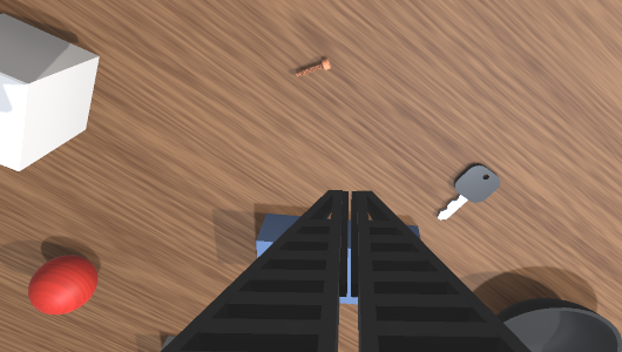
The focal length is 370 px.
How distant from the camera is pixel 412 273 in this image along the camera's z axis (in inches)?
2.94

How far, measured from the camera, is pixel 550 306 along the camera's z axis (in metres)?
0.242

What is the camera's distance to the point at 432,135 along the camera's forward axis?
0.710 ft

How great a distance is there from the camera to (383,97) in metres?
0.208

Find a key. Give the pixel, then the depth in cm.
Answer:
[472, 188], 22.9 cm

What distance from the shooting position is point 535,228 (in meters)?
0.242

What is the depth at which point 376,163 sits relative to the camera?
9.13 inches

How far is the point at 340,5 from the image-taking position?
0.604 feet

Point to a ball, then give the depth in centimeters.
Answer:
[62,284], 27.8 centimeters

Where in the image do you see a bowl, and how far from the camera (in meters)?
(566, 338), 0.287 meters

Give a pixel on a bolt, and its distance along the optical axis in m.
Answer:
[315,68], 0.200 m
